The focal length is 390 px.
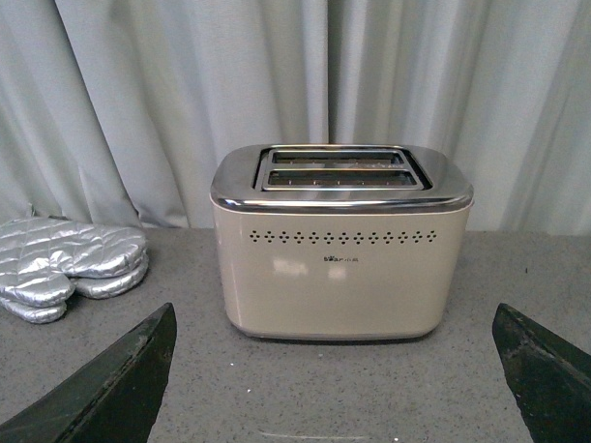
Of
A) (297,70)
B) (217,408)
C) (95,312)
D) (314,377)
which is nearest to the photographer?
(217,408)

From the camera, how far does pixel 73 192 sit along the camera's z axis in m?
0.631

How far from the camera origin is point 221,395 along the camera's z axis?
376 mm

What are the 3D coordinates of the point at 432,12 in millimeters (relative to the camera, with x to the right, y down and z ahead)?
(178, -271, 498)

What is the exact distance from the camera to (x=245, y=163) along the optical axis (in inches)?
16.22

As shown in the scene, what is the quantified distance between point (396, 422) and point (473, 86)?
0.487 metres

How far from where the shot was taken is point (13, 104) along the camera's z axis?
0.545m

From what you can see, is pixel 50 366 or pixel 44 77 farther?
pixel 44 77

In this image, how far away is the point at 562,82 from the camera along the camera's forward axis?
0.518 metres

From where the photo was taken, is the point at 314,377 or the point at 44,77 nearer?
the point at 314,377

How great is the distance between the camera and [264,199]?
0.341 meters

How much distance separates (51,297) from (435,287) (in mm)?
441

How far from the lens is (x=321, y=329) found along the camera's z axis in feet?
1.344

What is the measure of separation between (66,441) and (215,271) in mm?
496

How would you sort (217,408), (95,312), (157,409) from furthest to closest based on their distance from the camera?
(95,312)
(217,408)
(157,409)

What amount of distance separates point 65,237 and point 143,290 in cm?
15.5

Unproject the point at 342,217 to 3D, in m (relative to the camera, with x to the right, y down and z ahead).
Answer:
(0.041, -0.004, 0.338)

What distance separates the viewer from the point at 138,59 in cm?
51.8

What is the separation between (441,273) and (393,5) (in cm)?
35.7

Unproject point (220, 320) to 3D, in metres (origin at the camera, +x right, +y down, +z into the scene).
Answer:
(-0.091, 0.120, 0.462)

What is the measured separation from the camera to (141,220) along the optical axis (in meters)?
0.647

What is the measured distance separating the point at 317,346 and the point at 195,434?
0.152 m

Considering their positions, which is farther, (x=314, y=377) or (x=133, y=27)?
(x=133, y=27)
